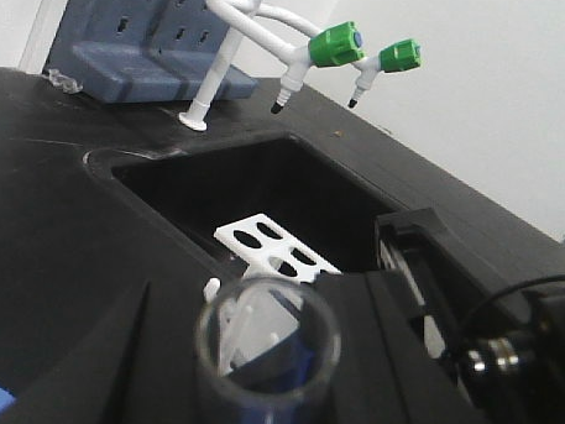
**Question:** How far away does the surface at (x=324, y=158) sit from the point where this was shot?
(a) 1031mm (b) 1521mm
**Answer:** (a)

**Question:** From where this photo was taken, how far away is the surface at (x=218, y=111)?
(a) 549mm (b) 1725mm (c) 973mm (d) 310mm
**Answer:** (c)

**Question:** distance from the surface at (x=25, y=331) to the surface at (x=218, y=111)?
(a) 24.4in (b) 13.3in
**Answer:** (a)

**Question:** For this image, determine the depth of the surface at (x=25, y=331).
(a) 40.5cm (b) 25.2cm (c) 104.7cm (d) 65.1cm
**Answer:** (a)

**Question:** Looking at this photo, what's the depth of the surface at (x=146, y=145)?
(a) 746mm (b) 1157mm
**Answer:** (a)

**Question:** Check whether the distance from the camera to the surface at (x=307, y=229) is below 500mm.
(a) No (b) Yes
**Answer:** (a)

